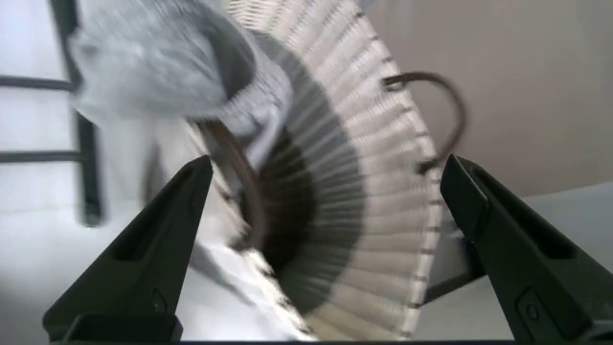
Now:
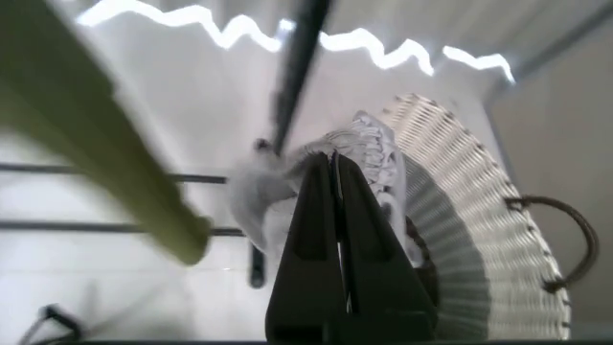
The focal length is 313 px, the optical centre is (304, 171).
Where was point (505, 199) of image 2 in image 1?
[384, 80]
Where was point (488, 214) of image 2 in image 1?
[364, 102]
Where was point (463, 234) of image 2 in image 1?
[338, 131]
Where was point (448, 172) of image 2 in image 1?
[324, 57]
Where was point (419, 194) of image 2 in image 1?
[291, 90]
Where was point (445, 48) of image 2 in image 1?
out of view
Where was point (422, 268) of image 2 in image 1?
[295, 179]
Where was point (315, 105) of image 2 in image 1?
out of view
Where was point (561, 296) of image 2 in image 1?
[430, 177]
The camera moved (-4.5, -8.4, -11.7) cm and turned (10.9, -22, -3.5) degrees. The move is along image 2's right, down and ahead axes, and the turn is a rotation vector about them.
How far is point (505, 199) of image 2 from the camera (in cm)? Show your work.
Same point in image 1: (384, 80)
Lens distortion: small
Corrected for the turn = (384, 80) rotated by (-10.9, 22, 3.5) degrees = (533, 141)
Parallax in y = 141 - 199 = -58 px
Pixels from centre = 141 - 171 = -30 px
Depth = (focal length × move down - pixels from centre × move ahead) / parallax = (313 × (-8.4) - (-30) × (-11.7)) / (-58) = (-2629.2 - 351) / (-58) = -2980.2 / (-58) = 51.4 cm
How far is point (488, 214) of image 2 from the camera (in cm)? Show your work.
Same point in image 1: (364, 102)
Lens distortion: small
Corrected for the turn = (364, 102) rotated by (-10.9, 22, 3.5) degrees = (506, 165)
Parallax in y = 165 - 214 = -49 px
Pixels from centre = 165 - 171 = -6 px
Depth = (focal length × move down - pixels from centre × move ahead) / parallax = (313 × (-8.4) - (-6) × (-11.7)) / (-49) = (-2629.2 - 70.2) / (-49) = -2699.4 / (-49) = 55.1 cm
